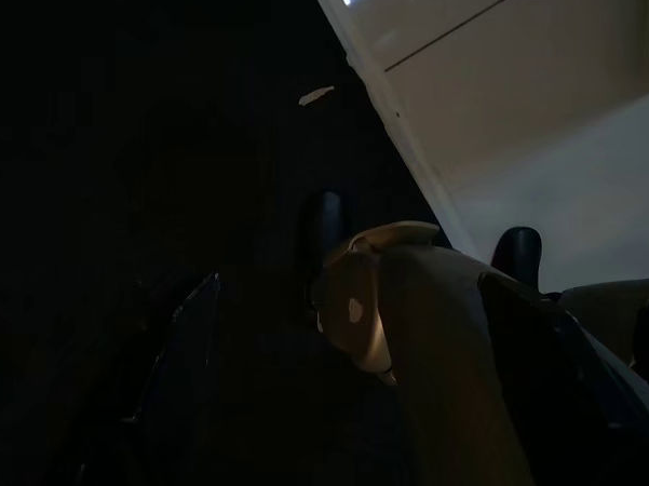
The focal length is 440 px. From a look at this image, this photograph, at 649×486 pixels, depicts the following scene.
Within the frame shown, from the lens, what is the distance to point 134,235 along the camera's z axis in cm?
57.1

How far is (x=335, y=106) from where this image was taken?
0.602 metres

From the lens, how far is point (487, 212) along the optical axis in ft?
2.146

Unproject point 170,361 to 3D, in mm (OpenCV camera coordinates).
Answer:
(-27, 21, 76)

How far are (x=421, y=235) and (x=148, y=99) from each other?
0.431m

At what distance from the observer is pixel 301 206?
1.988 feet

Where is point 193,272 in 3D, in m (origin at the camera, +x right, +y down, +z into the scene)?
(-0.174, 0.040, 0.588)

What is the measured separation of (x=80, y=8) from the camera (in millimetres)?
538

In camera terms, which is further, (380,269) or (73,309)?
(73,309)

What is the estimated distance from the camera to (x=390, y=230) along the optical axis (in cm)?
29.7

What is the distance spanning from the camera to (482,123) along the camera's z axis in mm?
637

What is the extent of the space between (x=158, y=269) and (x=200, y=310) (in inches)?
20.59

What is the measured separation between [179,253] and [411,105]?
1.243 ft

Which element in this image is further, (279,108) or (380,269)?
(279,108)

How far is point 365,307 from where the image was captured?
0.268 metres

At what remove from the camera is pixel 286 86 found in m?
0.588

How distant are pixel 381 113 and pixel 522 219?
26.6 cm

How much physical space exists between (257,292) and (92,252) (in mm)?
217

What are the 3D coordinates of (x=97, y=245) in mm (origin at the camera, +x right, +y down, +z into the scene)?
(-291, 4, 565)

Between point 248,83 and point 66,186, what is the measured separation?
0.869 ft
